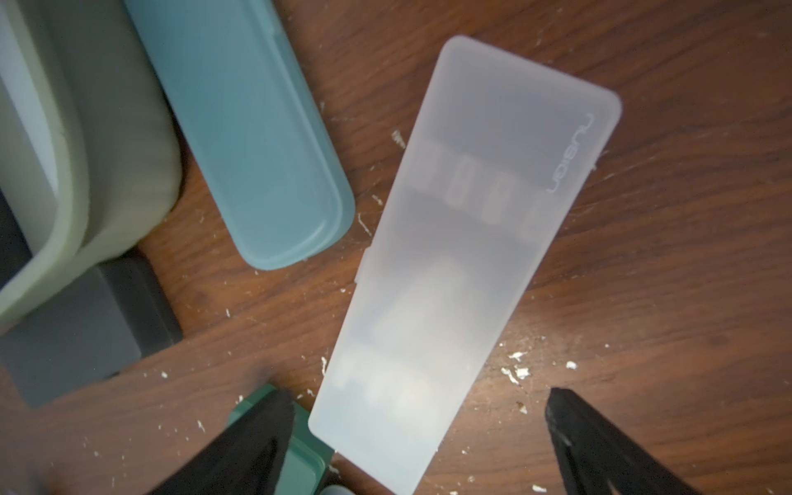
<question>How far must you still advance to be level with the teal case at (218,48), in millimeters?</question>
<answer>105 millimeters.</answer>
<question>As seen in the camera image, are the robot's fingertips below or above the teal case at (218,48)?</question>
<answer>Below.</answer>
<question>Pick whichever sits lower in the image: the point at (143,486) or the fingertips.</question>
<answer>The point at (143,486).</answer>
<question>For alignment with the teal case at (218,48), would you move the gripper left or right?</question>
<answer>Left.</answer>
